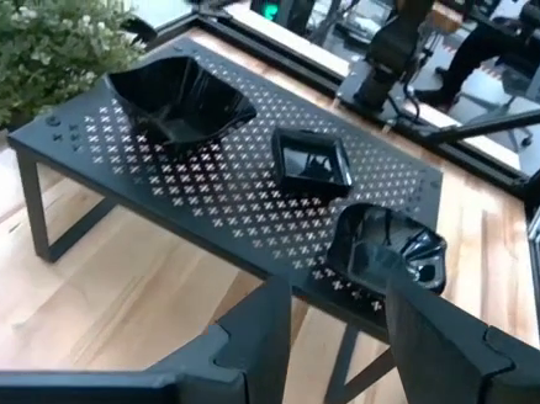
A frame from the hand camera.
The glossy black wavy-rimmed mini plate at <385, 244> lies roughly 20 cm from the fingertips.
